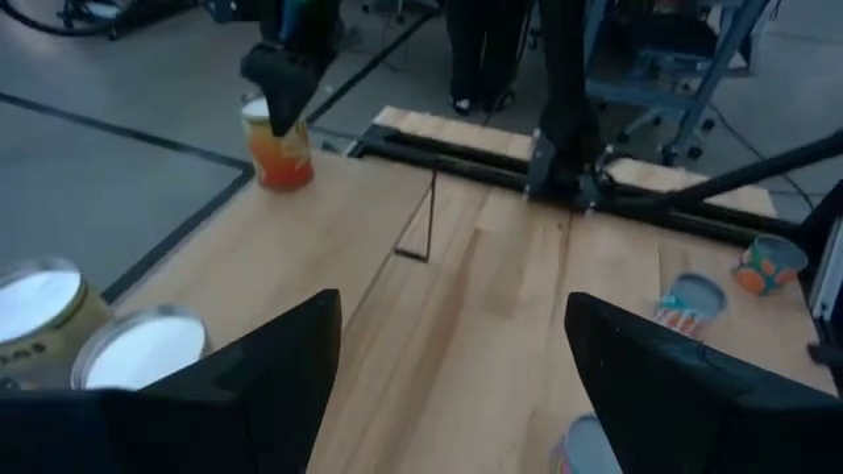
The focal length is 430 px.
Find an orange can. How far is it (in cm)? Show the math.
Position in the image: (279, 152)
Endpoints: (250, 148), (308, 134)
Size in pixels = √((308 − 250)² + (148 − 134)²) = 60 px
Actual size ≈ 6.5 cm
Distance = focal length × actual size / size in pixels = 430 × 6.5 / 60 = 46.6 cm
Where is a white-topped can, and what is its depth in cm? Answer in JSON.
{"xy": [150, 342], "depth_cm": 24.6}
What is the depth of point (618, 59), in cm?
243.8
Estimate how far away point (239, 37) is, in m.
3.509
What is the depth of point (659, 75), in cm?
229.2
